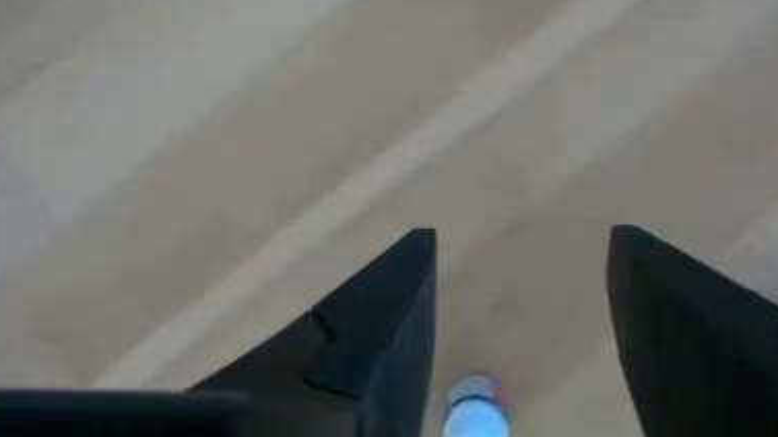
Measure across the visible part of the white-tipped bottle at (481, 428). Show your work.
True size ≈ 1.9 cm
Endpoints: (442, 428), (510, 428)
Size in the image = 510 - 442 = 68 px
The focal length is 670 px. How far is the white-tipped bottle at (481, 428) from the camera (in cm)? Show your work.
Depth = focal length * true size / size in the image = 670 * 1.9 / 68 = 18.7 cm
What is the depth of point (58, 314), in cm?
21.2
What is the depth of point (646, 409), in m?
0.084
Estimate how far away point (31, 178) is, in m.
0.216
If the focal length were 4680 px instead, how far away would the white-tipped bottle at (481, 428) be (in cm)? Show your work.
Depth = focal length * true size / size in the image = 4680 * 1.9 / 68 = 130.8 cm
